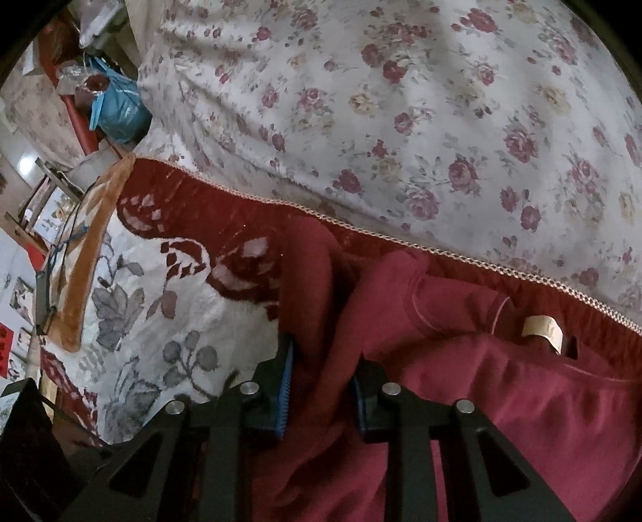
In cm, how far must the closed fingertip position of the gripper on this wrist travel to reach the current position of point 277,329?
8.0

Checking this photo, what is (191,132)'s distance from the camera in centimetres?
32.7

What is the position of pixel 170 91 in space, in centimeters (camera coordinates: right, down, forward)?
(-28.7, -36.3, 31.6)

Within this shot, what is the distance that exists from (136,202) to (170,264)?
0.435ft

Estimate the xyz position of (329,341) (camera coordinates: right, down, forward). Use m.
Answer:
(0.006, 0.031, 0.116)

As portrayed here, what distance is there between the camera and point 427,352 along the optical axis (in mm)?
134

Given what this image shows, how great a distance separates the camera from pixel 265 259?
0.255 m

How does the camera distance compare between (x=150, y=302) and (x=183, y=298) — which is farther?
(x=150, y=302)

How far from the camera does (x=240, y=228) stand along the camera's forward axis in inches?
12.04

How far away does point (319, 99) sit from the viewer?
19.7 cm

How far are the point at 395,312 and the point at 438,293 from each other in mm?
47

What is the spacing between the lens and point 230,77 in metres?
0.245

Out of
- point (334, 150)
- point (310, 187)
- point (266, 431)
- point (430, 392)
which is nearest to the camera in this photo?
point (266, 431)

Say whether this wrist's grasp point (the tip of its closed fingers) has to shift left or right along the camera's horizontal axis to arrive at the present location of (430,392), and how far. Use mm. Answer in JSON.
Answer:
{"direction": "right", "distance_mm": 64}

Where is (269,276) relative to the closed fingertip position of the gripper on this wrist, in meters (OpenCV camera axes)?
(-0.048, -0.036, 0.112)

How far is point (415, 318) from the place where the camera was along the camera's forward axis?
0.537 feet

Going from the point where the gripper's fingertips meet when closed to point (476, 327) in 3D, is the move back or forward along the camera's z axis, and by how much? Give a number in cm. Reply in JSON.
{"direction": "forward", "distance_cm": 2.4}

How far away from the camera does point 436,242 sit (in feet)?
0.692

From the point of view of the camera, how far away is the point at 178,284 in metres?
0.289

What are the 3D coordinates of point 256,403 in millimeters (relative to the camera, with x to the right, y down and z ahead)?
(-21, 43, 74)

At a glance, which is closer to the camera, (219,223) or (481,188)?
(481,188)

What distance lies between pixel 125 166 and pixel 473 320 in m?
0.568

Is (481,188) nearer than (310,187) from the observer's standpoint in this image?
Yes

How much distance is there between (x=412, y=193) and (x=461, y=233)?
0.057 metres

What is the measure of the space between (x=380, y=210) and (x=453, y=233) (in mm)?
74

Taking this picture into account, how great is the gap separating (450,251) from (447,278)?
40 millimetres

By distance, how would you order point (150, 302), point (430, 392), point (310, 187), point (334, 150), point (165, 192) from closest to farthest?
1. point (430, 392)
2. point (334, 150)
3. point (310, 187)
4. point (150, 302)
5. point (165, 192)
